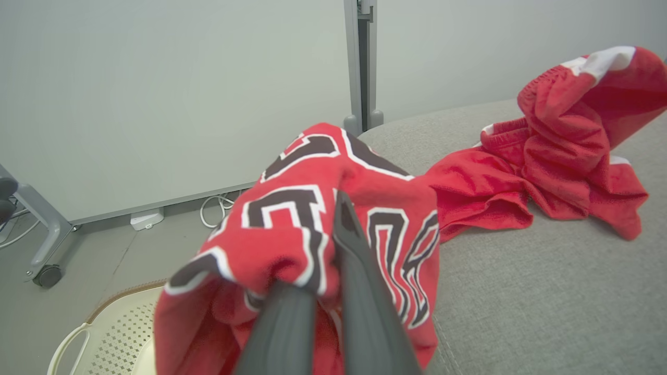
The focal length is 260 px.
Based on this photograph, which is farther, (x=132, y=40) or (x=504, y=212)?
(x=132, y=40)

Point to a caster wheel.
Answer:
(47, 276)

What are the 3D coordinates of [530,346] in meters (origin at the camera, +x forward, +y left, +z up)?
(0.170, -0.139, -0.114)

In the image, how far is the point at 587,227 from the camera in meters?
0.219

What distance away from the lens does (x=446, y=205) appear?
253 mm

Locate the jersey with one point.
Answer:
(292, 235)

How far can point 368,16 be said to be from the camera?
0.593m

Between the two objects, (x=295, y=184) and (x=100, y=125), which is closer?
(x=295, y=184)

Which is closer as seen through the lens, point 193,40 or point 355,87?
point 193,40

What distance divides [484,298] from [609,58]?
0.203 meters

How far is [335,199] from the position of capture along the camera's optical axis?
0.270 feet

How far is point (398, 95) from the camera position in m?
0.730

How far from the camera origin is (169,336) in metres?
0.071

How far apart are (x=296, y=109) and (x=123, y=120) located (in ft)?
1.437

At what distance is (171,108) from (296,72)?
0.329 m

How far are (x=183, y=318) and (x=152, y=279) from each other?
773 millimetres

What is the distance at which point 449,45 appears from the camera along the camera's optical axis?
66.3cm

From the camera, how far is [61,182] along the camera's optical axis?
2.266ft

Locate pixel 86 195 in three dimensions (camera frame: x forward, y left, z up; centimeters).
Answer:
(73.2, 73.5, -3.2)
